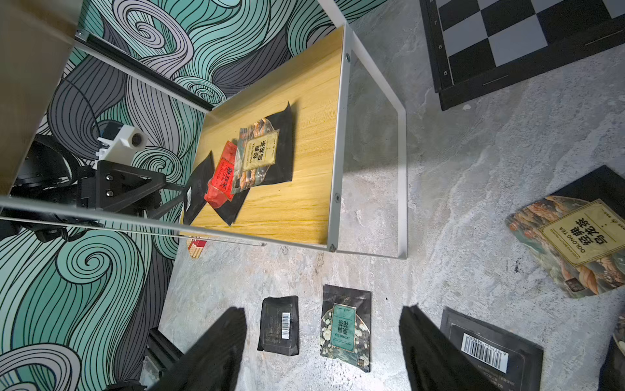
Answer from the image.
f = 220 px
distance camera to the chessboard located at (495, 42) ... 23.5cm.
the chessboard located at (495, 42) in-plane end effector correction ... 18.8cm to the right, 11.7cm up.
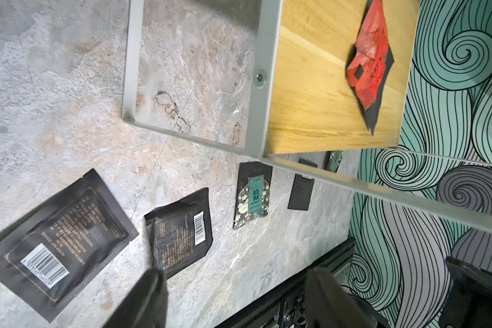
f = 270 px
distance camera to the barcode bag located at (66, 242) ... 22.0cm.
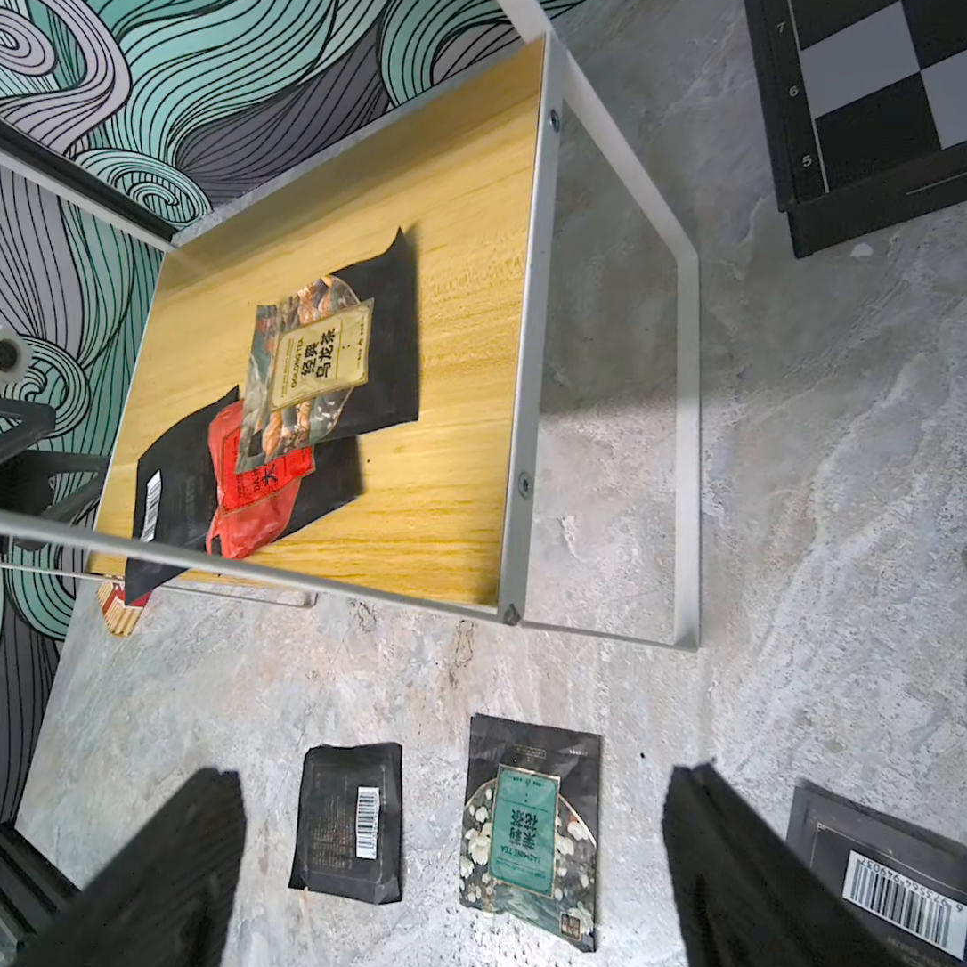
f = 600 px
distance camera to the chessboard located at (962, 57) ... 24.3cm.
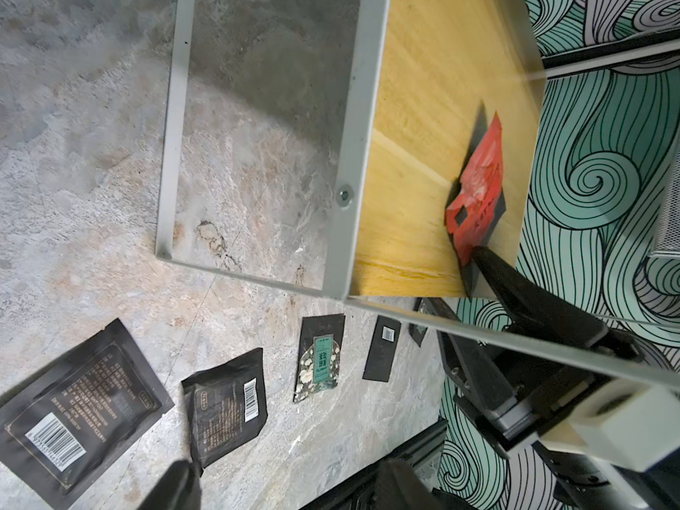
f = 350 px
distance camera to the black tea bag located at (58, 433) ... 21.3cm.
